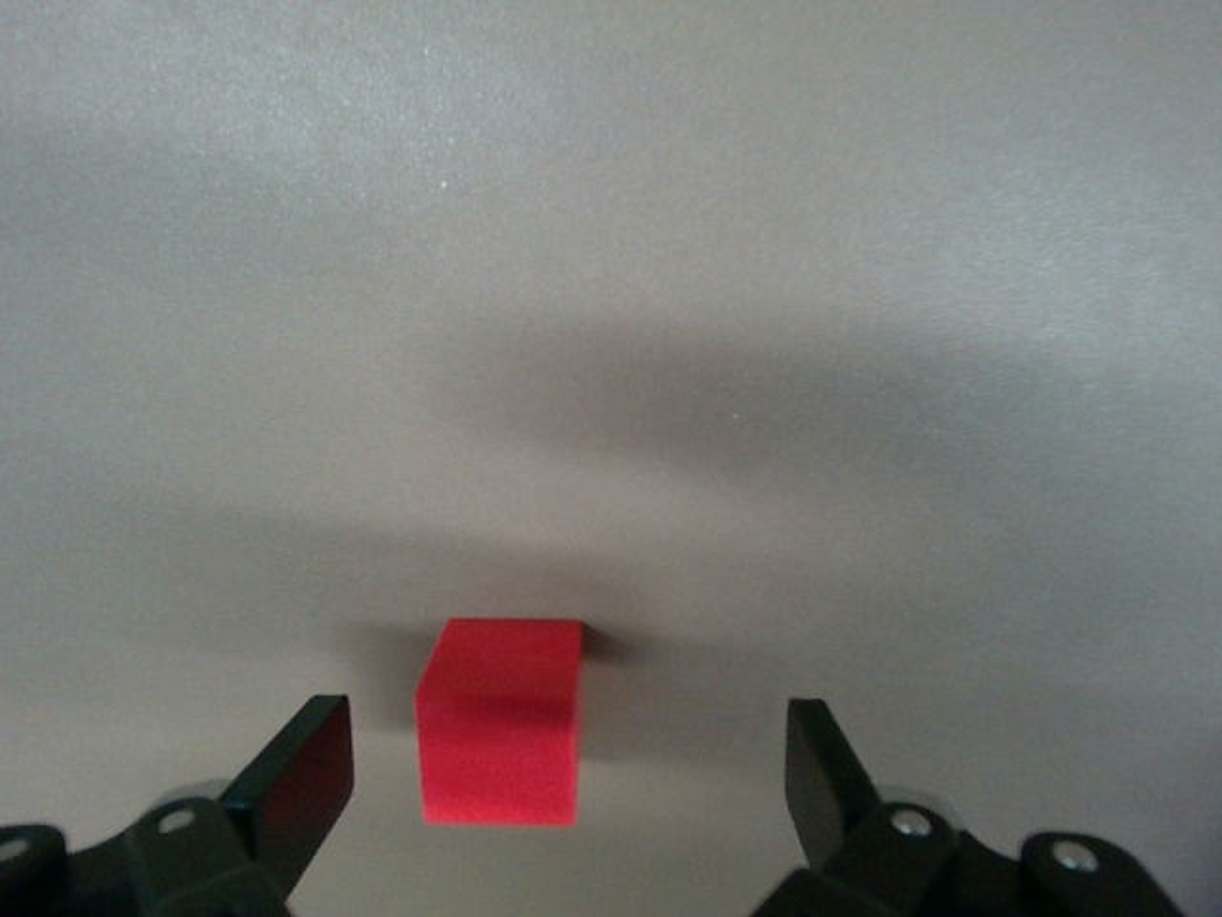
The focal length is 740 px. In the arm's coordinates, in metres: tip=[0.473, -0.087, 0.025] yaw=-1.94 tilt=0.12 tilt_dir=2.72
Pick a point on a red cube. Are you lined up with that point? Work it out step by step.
Red cube: pixel (499, 717)
Going straight down, the gripper lands at: (570, 746)
Error right in the picture ≈ -0.014 m
Error up in the picture ≈ 0.009 m
Picture right, in the arm's axes = (cos(yaw), sin(yaw)) = (cos(-1.94), sin(-1.94)) = (-0.361, -0.933)
Picture up, in the arm's axes = (-sin(yaw), cos(yaw)) = (0.933, -0.361)
Move = error right · picture right + error up · picture up = -0.014 · (-0.361, -0.933) + 0.009 · (0.933, -0.361) = (0.013, 0.010) m
Target = tip + move = (0.473, -0.087) + (0.013, 0.010) = (0.486, -0.077) m
Distance to move = √(0.013² + 0.010²) = 0.016 m
Lined up (within 0.02 m)? 0.016 < 0.02, so yes
